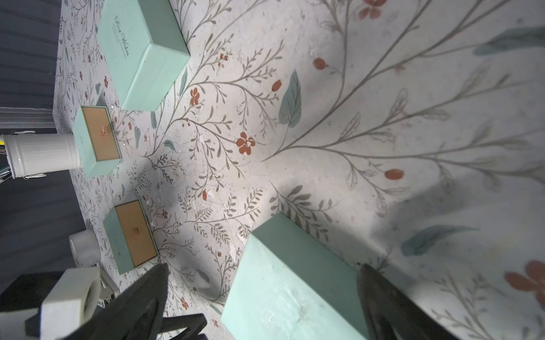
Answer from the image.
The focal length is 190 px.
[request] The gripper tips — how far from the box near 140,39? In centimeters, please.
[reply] 20 centimeters.
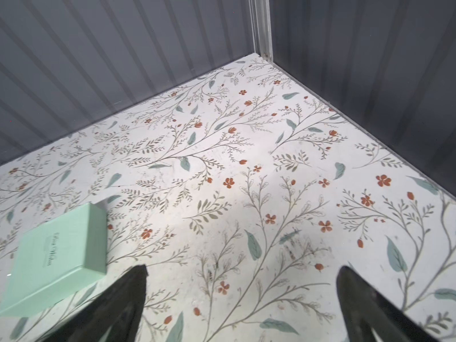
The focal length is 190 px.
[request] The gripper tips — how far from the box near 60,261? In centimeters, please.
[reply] 24 centimeters.
